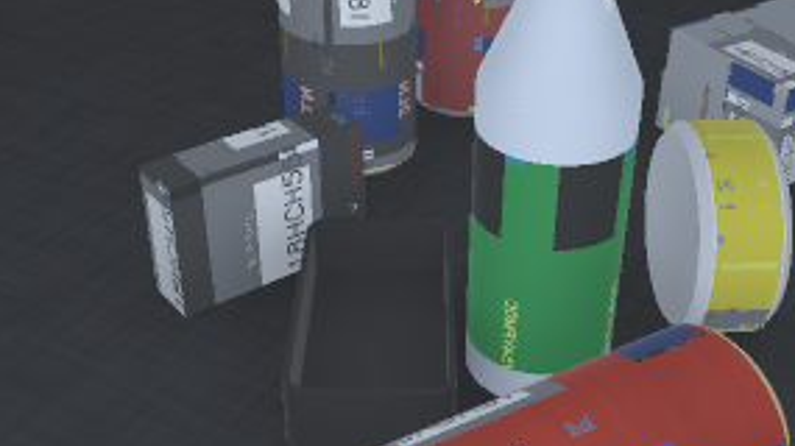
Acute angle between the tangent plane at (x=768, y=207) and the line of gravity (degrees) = 43
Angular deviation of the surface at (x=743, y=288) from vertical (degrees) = 0
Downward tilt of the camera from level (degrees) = 33
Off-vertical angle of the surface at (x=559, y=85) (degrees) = 24
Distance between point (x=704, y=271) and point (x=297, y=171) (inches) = 6.7
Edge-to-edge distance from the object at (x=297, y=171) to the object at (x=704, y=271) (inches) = 4.8
